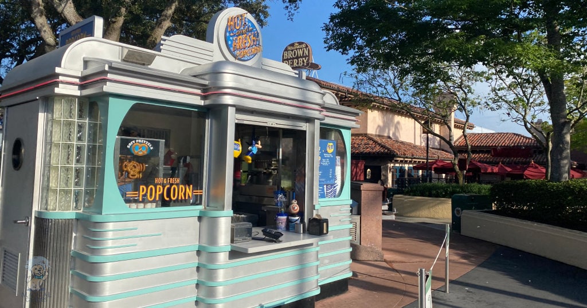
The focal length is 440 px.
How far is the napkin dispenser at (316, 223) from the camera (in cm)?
572.3
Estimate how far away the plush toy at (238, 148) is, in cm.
564.1
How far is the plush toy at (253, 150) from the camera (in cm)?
628.5
